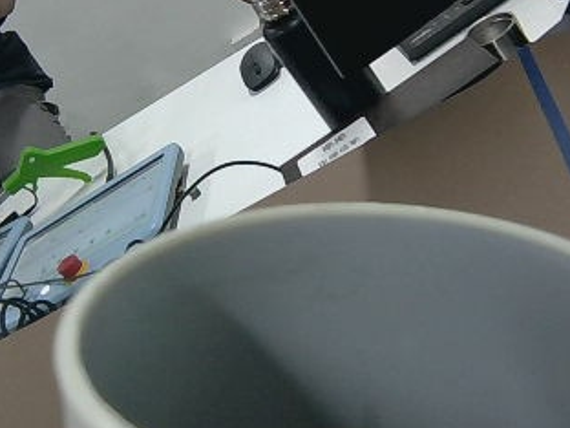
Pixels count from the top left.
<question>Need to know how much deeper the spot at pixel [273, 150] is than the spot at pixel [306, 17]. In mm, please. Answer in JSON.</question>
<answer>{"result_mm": 343}</answer>
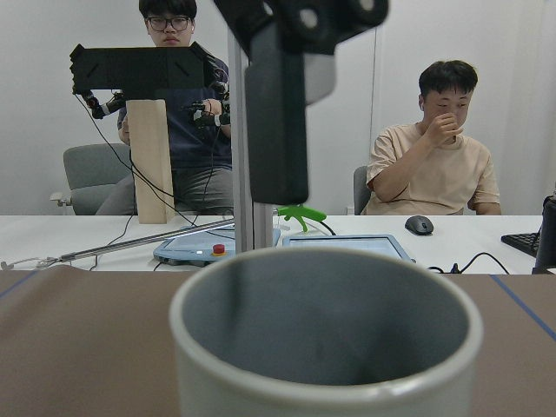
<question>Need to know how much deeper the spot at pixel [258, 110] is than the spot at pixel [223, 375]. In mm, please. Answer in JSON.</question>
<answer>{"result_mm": 99}</answer>
